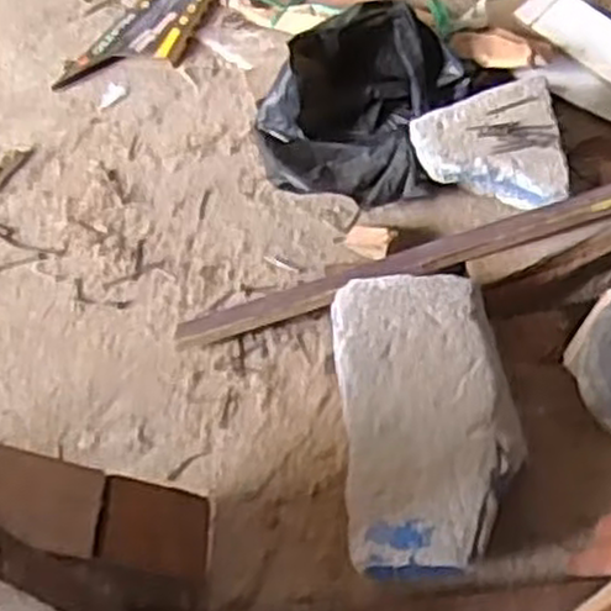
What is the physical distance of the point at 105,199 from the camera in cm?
88.4

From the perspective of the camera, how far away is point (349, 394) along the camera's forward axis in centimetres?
65.9

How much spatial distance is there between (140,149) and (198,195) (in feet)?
0.28

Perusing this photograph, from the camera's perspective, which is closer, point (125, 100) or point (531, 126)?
point (531, 126)

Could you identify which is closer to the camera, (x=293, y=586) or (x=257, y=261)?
(x=293, y=586)

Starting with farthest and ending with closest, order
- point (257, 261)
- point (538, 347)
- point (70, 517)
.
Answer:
point (257, 261) → point (538, 347) → point (70, 517)

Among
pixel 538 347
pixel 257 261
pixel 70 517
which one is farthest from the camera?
pixel 257 261

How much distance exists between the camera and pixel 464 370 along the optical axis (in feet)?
2.12

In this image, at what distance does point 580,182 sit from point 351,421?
305 mm

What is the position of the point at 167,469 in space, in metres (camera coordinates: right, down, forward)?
(-0.099, 0.118, 0.746)

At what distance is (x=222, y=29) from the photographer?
0.96m

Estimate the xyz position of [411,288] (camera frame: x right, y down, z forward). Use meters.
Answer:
(0.078, -0.013, 0.686)

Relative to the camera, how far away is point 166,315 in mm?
809

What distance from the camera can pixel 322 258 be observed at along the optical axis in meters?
0.81

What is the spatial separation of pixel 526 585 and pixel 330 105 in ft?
1.47

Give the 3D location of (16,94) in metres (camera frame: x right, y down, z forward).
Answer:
(-0.292, -0.218, 0.983)

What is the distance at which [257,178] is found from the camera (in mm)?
865

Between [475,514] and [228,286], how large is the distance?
0.994ft

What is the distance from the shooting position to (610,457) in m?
0.67

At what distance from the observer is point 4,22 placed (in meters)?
1.03

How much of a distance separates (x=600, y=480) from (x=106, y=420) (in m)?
0.38

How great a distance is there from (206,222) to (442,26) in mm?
293
